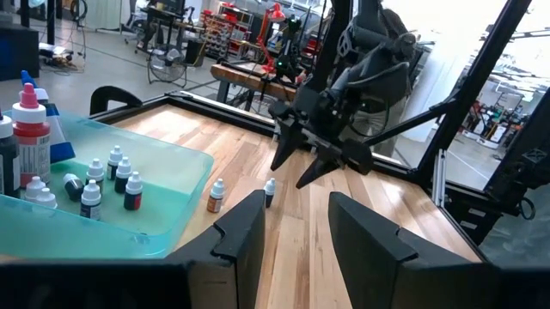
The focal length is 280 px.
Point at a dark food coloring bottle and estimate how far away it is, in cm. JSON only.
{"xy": [115, 155], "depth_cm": 36.7}
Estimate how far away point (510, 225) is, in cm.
80.3
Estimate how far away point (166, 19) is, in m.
4.071
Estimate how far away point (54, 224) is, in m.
0.221
